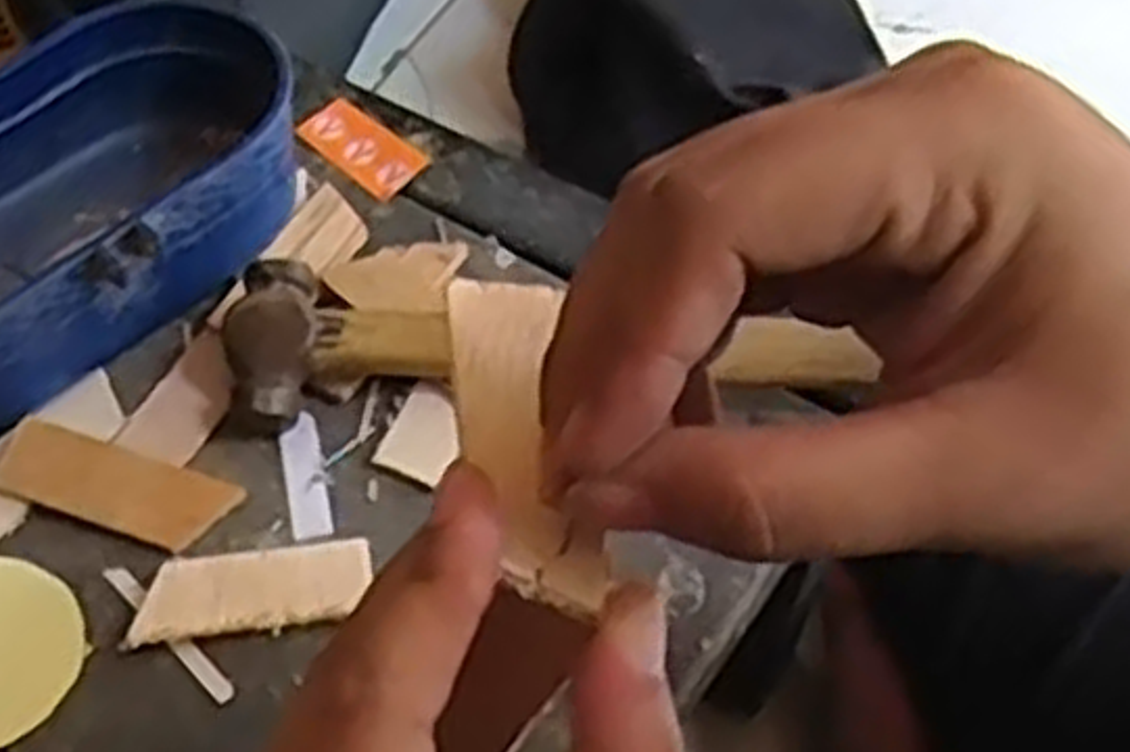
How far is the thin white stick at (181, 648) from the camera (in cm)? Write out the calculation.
Opposite edges: (111, 567), (230, 701)
True span ≈ 4.6 cm
Span in the image = sqrt((230 - 111)^2 + (701 - 567)^2) = 179 px
Focal length ≈ 1430 px
Depth = focal length * true span / span in the image = 1430 * 4.6 / 179 = 36.7 cm
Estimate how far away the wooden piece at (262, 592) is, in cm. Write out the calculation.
Opposite edges: (138, 606), (373, 576)
True span ≈ 6.1 cm
Span in the image = sqrt((373 - 138)^2 + (606 - 576)^2) = 237 px
Depth = focal length * true span / span in the image = 1430 * 6.1 / 237 = 36.8 cm
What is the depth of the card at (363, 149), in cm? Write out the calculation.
Opposite edges: (316, 110), (409, 182)
True span ≈ 3.8 cm
Span in the image = sqrt((409 - 316)^2 + (182 - 110)^2) = 118 px
Depth = focal length * true span / span in the image = 1430 * 3.8 / 118 = 46.1 cm
